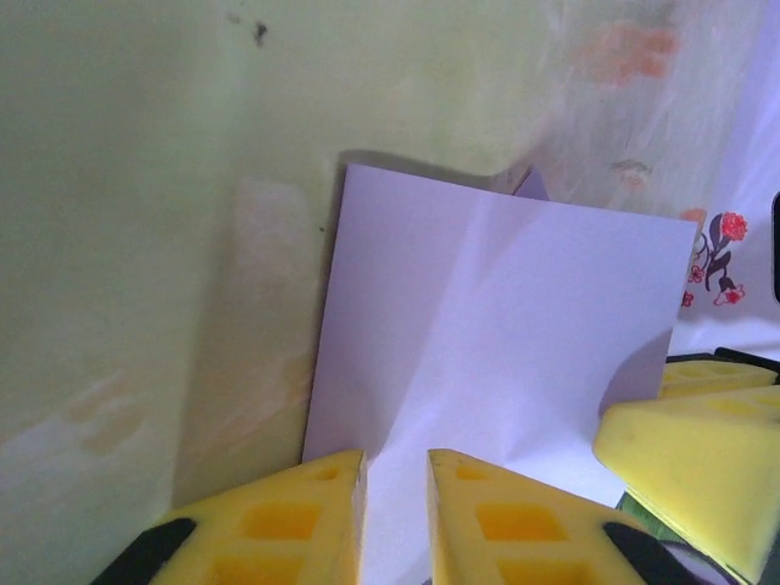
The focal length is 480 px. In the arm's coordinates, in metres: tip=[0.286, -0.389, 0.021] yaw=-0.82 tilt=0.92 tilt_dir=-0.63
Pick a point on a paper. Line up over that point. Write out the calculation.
Paper: at (491, 317)
Spot straight below the gripper: (380, 433)
Gap right in the picture ≈ 0.033 m
Gap up in the picture ≈ 0.017 m
Picture right, in the arm's axes = (cos(yaw), sin(yaw)) = (cos(-0.82), sin(-0.82)) = (0.682, -0.731)
Picture up, in the arm's axes = (-sin(yaw), cos(yaw)) = (0.731, 0.682)
Move = gap right * picture right + gap up * picture up = 0.033 * (0.682, -0.731) + 0.017 * (0.731, 0.682) = (0.035, -0.013) m
New position = tip + move = (0.286, -0.389) + (0.035, -0.013) = (0.321, -0.402) m
Distance to move = sqrt(0.035^2 + (-0.013)^2) = 0.037 m
Already lined up (within 0.02 m)? 0.037 >= 0.02, so no
